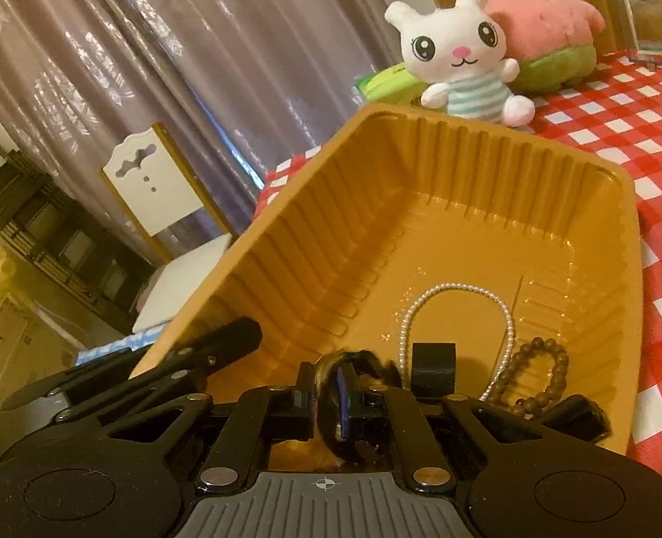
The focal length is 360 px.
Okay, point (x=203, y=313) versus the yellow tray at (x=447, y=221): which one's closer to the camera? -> point (x=203, y=313)
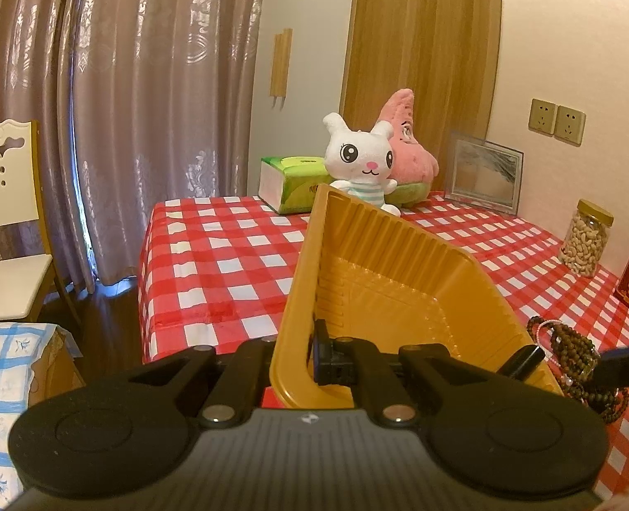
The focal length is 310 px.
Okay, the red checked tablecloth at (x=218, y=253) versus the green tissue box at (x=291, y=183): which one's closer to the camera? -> red checked tablecloth
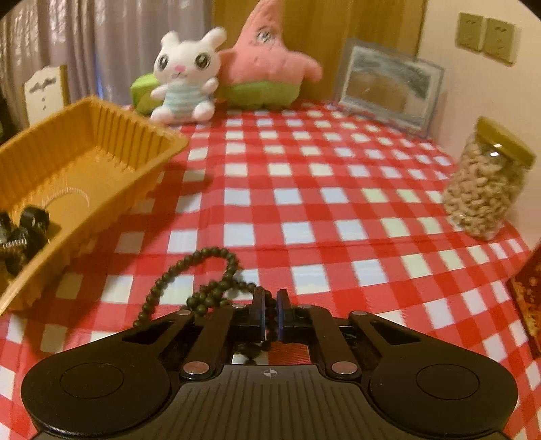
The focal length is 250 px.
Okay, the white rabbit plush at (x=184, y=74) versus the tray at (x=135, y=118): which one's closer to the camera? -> tray
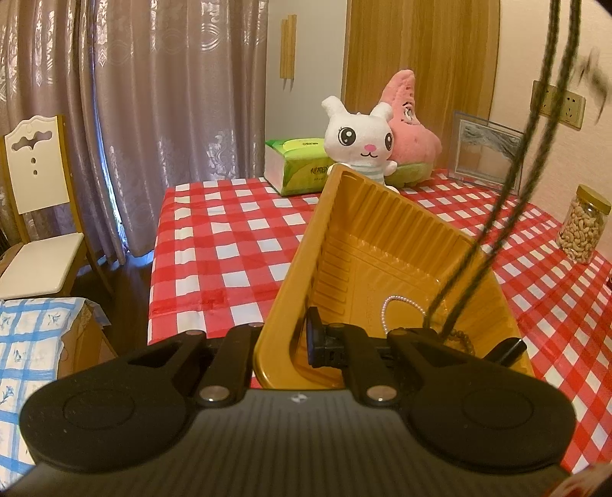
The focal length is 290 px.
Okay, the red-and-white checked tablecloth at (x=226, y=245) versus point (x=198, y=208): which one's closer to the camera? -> red-and-white checked tablecloth at (x=226, y=245)
